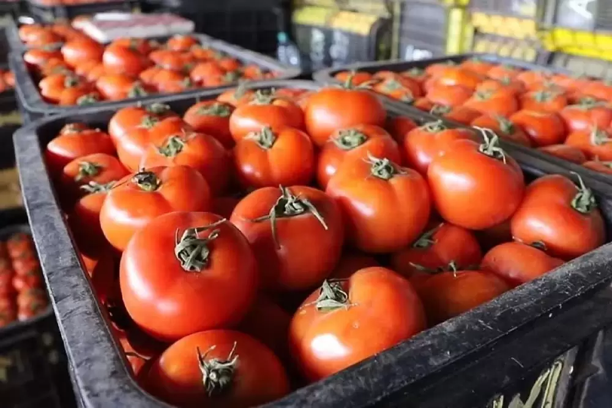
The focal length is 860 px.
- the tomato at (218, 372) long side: 3.2 inches
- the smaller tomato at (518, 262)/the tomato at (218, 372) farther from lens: the smaller tomato
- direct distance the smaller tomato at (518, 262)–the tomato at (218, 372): 10.1 inches
